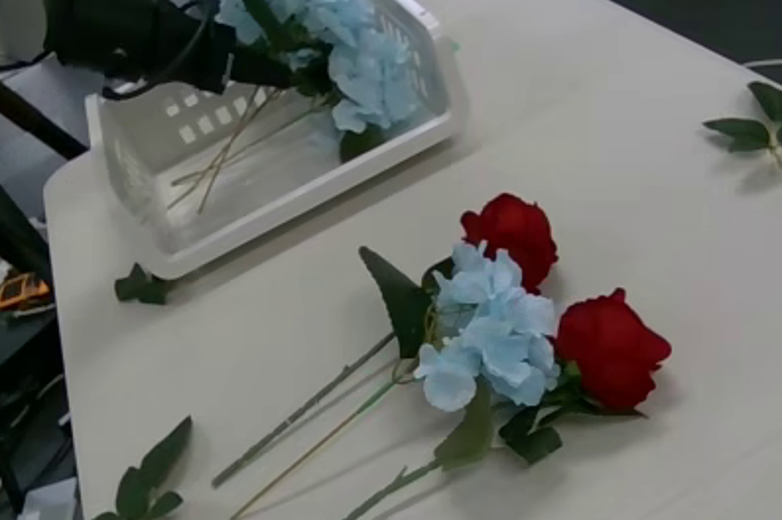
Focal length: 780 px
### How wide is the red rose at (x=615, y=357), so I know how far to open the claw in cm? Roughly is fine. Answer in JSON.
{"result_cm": 5}

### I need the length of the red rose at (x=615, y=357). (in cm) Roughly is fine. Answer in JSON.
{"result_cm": 8}

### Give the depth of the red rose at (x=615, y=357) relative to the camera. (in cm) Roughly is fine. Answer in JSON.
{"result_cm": 51}

